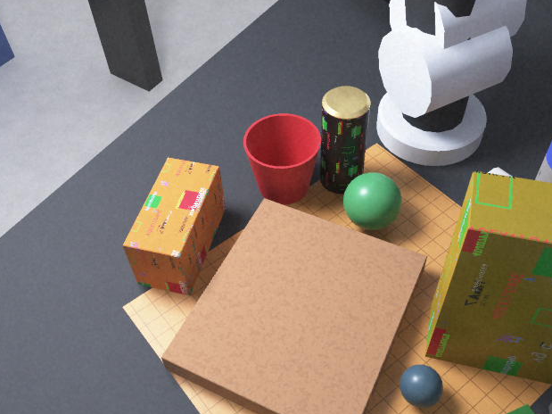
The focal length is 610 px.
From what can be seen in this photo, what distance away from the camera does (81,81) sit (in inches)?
87.77

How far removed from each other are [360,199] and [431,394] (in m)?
0.22

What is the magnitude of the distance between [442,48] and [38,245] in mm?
521

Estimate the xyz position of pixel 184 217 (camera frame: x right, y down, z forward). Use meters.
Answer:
(-0.098, 0.011, 0.651)

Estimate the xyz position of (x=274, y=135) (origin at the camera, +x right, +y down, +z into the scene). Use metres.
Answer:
(-0.002, -0.089, 0.757)

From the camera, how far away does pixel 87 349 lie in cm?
64.2

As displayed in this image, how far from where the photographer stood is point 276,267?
0.66 meters

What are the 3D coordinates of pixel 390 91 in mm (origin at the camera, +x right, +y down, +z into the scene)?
(142, -144, 765)

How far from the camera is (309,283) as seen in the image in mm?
649

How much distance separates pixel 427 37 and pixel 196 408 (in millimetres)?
465

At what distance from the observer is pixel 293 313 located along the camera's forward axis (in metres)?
0.63

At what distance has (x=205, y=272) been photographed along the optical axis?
697mm

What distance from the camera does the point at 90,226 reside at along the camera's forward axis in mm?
747

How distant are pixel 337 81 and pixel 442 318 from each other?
0.45 metres

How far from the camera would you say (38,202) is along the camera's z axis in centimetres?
186.9

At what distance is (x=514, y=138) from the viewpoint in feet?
2.67
